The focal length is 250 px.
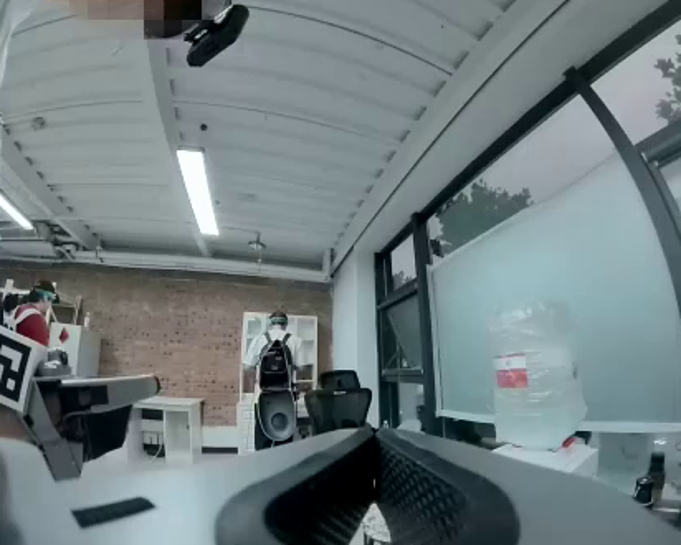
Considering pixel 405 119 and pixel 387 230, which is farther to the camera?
pixel 387 230

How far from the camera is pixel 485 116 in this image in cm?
133.3

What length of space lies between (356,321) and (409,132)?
2.006m

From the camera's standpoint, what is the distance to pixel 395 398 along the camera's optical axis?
8.289 ft

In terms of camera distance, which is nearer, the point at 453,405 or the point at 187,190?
the point at 453,405

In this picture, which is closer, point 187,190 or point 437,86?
point 437,86

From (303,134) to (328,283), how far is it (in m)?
2.578

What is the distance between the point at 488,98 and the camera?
1.217 m

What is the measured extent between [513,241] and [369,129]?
1371 mm

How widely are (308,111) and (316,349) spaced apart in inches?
112.71

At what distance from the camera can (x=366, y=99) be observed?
163.9 centimetres

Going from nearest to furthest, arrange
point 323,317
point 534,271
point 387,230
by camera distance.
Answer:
point 534,271 → point 387,230 → point 323,317

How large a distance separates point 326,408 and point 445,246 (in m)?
1.638

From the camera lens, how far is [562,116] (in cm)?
101.5

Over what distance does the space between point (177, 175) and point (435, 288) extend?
2.590m

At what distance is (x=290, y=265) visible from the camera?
4.137m

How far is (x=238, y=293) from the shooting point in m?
3.716

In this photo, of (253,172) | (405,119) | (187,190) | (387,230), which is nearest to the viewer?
(405,119)

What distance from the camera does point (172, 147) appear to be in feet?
5.887

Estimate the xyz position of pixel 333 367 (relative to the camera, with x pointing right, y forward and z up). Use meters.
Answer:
(-0.136, 3.609, -1.429)

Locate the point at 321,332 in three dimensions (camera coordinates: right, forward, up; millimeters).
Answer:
(-308, 3819, -930)

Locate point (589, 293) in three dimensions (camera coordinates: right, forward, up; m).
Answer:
(1.126, 0.811, -0.055)

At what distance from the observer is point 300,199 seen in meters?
2.747
